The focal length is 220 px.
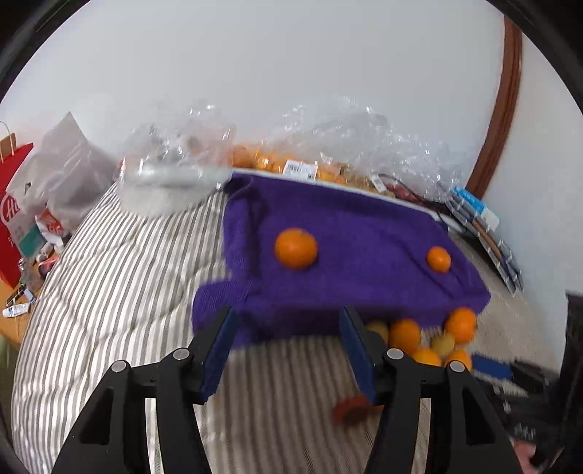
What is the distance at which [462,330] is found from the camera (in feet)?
0.554

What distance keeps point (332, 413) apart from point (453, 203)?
0.489 meters

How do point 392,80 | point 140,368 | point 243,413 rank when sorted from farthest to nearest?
1. point 392,80
2. point 243,413
3. point 140,368

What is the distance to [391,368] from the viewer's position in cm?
6.7

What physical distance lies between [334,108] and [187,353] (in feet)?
1.592

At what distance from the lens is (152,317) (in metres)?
0.150

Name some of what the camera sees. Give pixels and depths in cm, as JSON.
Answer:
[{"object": "purple cloth-covered tray", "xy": [350, 233], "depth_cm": 29.0}]

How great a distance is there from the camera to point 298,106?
382 millimetres

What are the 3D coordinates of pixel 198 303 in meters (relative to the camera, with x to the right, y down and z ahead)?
(-0.058, 0.033, 0.135)

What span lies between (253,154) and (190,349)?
0.369m

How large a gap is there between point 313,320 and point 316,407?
0.065 metres

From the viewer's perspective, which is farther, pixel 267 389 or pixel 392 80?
pixel 392 80

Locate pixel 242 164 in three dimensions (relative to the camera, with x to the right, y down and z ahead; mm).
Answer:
(-81, -153, 367)

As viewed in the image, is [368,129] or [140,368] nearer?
[140,368]

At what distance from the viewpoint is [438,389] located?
0.192 feet

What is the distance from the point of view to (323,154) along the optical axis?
1.314 ft

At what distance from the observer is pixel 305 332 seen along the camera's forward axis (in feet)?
0.535

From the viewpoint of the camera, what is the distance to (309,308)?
5.89 inches
